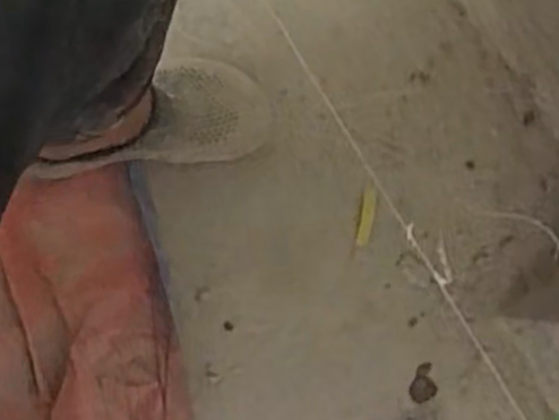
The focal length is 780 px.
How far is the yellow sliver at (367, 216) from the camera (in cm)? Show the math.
Edge pixels: (371, 186), (361, 247)
Real span: about 6.5 cm
Span in pixels = sqrt((371 - 361)^2 + (247 - 186)^2) = 62 px
Distance = focal length * real span / span in pixels = 780 * 6.5 / 62 = 81.8 cm
